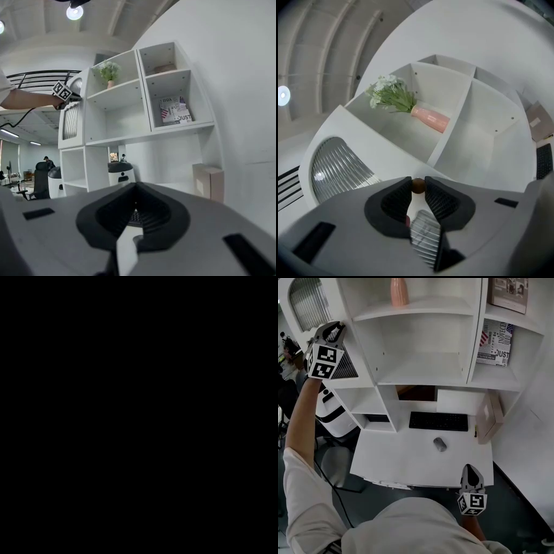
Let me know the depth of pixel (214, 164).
approx. 0.361 m
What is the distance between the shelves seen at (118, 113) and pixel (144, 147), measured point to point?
approx. 0.737 m
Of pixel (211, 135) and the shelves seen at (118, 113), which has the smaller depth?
pixel (211, 135)
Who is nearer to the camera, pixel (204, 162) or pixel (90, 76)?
pixel (204, 162)
